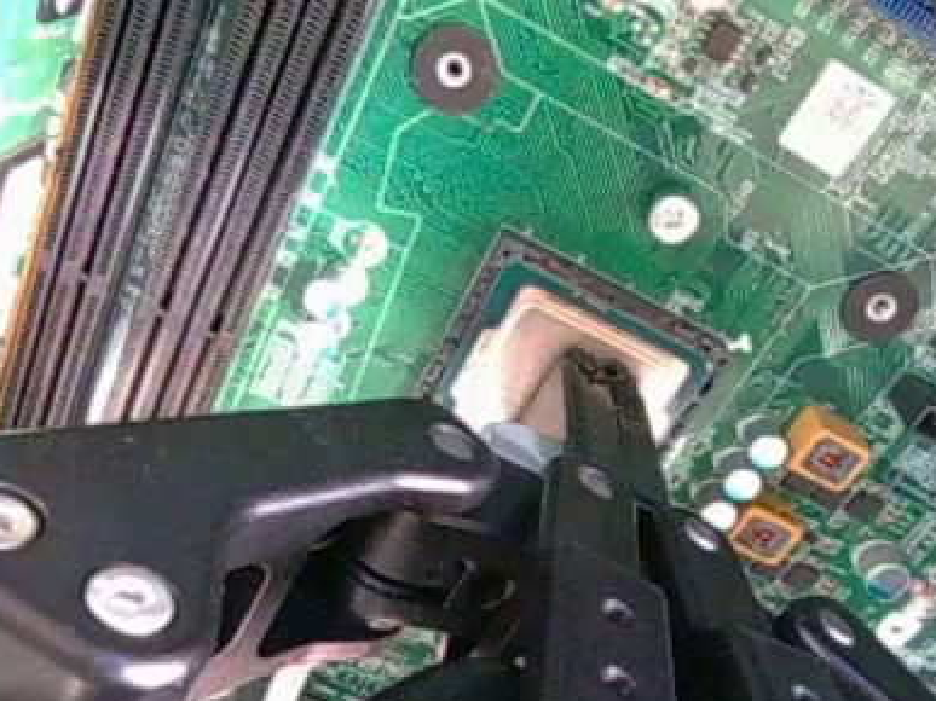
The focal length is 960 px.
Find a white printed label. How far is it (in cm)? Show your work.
Location: (845, 107)
Edges: (806, 100), (866, 140)
Span in pixels = √((866 − 806)² + (140 − 100)²) = 72 px
Real span ≈ 1.1 cm
Distance from the camera = focal length × real span ÷ span in pixels = 960 × 1.1 ÷ 72 = 14.7 cm
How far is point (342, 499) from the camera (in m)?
0.095
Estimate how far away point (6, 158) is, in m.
0.115
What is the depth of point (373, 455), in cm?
10.1
